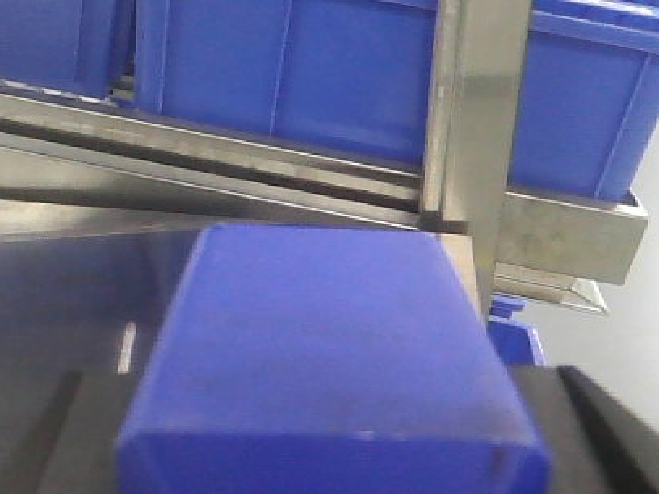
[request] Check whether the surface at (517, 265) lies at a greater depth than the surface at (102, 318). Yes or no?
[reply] yes
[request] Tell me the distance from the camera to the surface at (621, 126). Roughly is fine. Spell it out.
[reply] sixty-eight centimetres
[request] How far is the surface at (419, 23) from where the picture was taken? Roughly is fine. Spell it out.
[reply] sixty-five centimetres
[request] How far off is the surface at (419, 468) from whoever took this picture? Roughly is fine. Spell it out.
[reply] eight centimetres
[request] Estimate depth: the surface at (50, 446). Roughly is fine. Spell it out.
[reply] nine centimetres
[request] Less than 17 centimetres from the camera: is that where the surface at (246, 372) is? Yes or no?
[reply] yes
